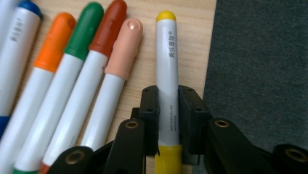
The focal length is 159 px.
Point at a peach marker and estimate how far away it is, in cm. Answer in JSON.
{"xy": [121, 57], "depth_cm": 11.3}
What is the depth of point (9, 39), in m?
0.12
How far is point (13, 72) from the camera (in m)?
0.12
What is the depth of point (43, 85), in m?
0.11
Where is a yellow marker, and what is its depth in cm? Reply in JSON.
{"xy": [166, 68], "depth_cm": 9.0}
